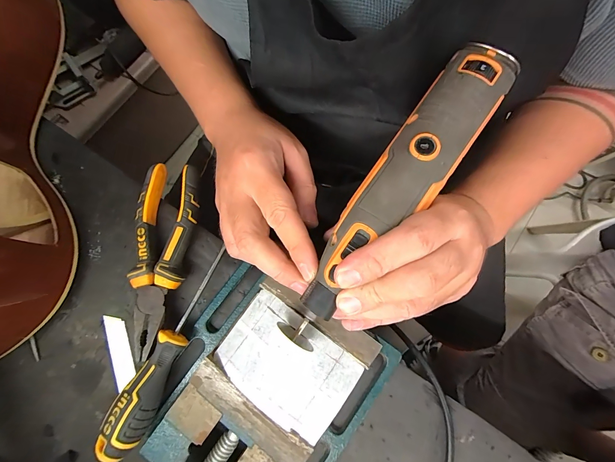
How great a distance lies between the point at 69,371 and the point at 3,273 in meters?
0.109

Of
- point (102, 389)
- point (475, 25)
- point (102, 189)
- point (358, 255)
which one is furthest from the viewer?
point (102, 189)

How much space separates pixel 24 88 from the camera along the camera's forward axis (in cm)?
28.4

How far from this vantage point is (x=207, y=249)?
0.920ft

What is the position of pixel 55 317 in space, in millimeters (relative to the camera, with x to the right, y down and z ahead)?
(-231, 79, 262)

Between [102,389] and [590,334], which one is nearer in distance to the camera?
[102,389]

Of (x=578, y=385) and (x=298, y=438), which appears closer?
(x=298, y=438)

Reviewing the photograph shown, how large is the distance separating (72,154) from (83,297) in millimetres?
157

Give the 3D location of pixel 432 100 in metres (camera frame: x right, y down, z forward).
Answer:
(0.084, -0.088, 0.192)

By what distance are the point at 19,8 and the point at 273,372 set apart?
40.8 centimetres

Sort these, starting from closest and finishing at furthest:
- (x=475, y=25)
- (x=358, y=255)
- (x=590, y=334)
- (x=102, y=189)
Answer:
1. (x=358, y=255)
2. (x=475, y=25)
3. (x=102, y=189)
4. (x=590, y=334)

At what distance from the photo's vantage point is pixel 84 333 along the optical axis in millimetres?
266

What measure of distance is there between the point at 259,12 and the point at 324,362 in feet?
0.897

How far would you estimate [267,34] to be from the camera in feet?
0.767

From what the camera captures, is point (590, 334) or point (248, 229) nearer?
point (248, 229)

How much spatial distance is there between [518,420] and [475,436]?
322 millimetres

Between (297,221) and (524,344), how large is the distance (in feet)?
1.751

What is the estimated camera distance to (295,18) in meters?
0.226

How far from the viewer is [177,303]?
0.883ft

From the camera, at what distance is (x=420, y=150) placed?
0.180m

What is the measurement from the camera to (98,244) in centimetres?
28.1

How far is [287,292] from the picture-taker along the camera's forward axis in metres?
0.220

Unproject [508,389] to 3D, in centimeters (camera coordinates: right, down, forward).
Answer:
(34.1, 27.0, 48.7)
